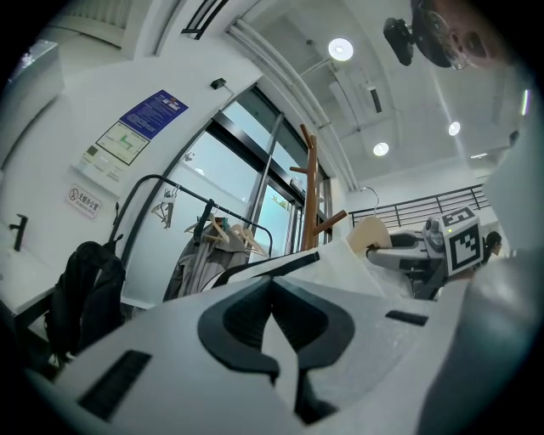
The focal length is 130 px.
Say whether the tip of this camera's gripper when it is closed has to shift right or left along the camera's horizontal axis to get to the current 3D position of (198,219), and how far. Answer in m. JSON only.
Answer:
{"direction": "left", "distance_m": 0.492}

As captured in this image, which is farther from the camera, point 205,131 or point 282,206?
point 282,206

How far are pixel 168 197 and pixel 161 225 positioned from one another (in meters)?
0.48

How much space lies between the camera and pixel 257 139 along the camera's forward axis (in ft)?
6.16

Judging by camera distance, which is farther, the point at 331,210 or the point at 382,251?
the point at 331,210

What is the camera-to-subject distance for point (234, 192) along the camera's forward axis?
1.42 meters

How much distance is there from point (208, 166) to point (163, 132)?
613 millimetres

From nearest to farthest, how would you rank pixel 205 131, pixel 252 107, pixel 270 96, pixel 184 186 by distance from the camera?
pixel 184 186 → pixel 205 131 → pixel 252 107 → pixel 270 96

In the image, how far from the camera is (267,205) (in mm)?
1763

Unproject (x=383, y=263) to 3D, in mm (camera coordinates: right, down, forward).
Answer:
(176, 77, 155)

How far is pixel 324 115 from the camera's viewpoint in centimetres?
264.8

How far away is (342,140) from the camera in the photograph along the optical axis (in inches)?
158.81

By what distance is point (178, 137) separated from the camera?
696mm

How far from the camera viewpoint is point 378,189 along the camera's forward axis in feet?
13.86

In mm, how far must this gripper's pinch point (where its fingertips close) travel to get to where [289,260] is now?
22

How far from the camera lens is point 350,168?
4015mm

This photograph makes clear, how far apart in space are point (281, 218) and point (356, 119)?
3.75 metres

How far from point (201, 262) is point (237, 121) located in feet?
6.25

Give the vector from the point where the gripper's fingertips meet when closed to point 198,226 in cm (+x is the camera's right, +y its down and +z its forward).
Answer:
(-44.9, 1.7, 60.5)

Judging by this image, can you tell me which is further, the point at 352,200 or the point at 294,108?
the point at 352,200

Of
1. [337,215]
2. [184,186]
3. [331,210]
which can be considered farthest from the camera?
[331,210]

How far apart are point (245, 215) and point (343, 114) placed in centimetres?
390.1

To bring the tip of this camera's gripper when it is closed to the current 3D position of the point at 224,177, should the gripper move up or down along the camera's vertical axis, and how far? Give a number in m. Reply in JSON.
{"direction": "up", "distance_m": 0.468}

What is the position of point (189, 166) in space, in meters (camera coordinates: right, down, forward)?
(-0.775, -0.458, 1.062)

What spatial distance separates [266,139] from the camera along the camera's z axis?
6.795 ft

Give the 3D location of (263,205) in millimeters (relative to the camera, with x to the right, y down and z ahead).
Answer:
(-109, -129, 1695)

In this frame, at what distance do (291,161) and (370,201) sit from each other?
12.805 ft
